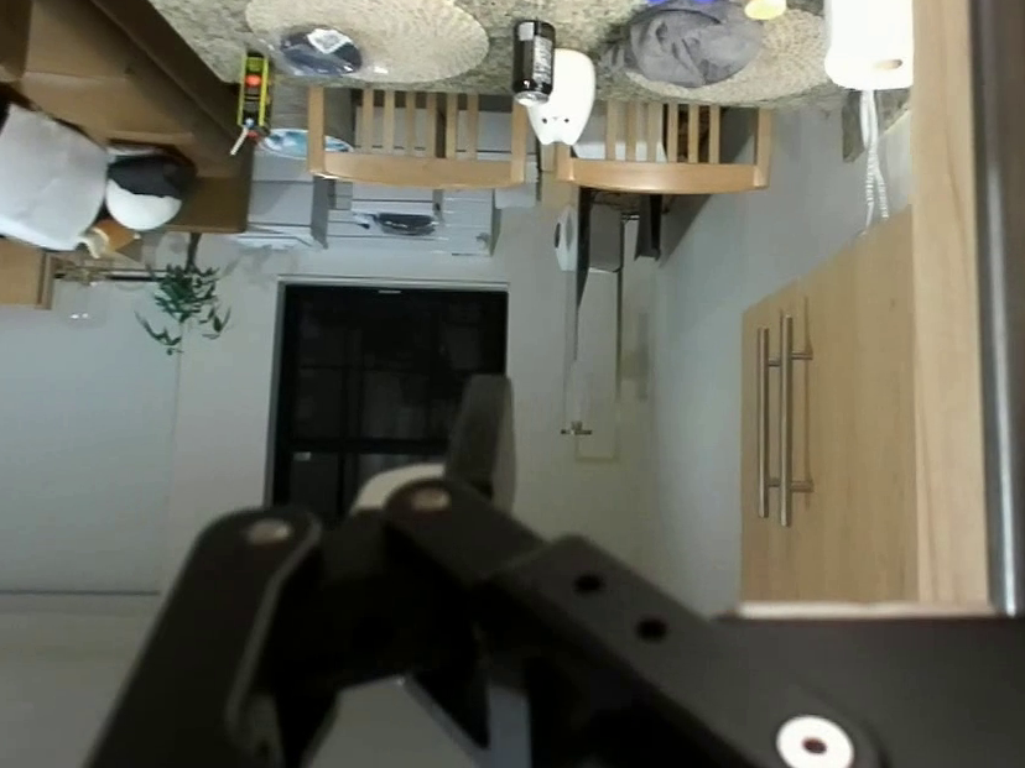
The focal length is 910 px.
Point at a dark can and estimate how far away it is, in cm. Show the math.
Position in the image: (534, 61)
Edge pixels: (531, 104), (535, 20)
Apparent span = √((535 - 531)² + (104 - 20)²) = 84 px
Physical span ≈ 12.9 cm
Depth = focal length · physical span / apparent span = 910 · 12.9 / 84 = 139.8 cm
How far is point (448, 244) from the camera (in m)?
4.965
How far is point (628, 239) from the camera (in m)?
4.323
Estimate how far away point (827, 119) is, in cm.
187.0
